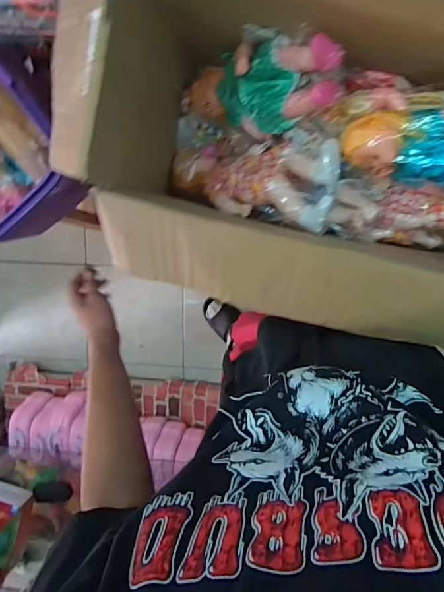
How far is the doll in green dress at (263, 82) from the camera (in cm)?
64.8
